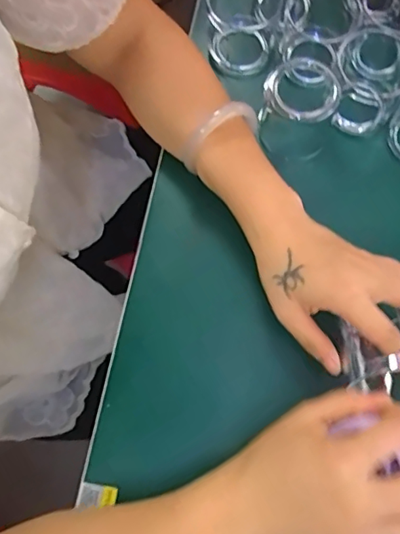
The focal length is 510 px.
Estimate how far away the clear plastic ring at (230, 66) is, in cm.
43.7
